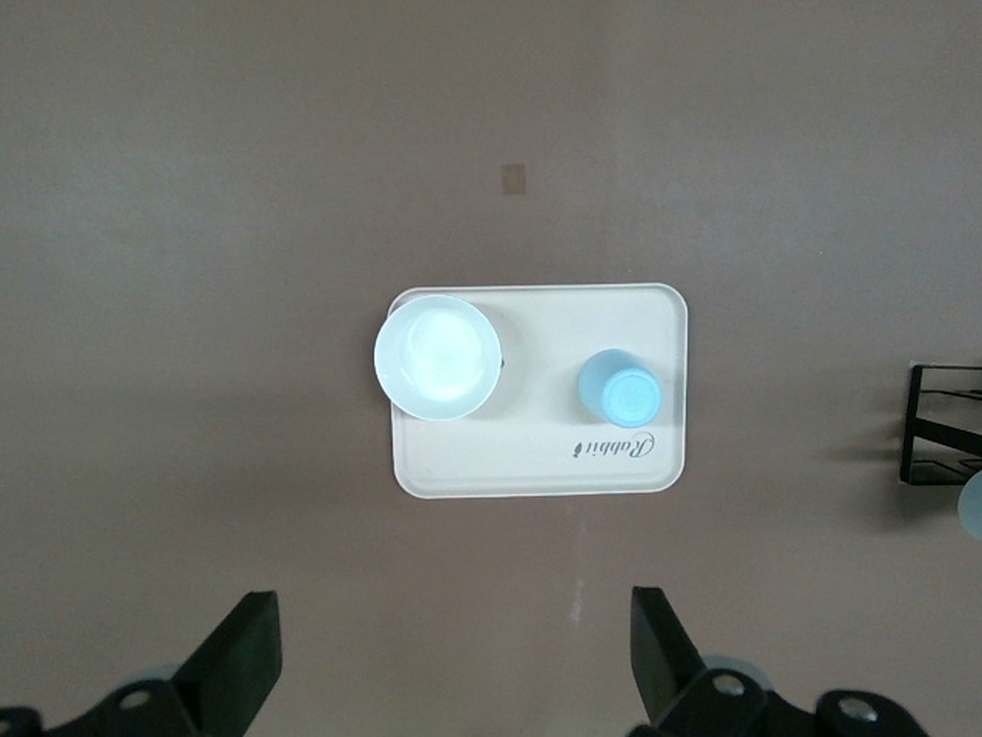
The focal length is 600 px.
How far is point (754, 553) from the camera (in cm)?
65.2
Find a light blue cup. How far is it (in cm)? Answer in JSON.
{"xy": [619, 390], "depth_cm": 53.7}
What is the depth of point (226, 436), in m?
0.619
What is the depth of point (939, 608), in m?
0.665
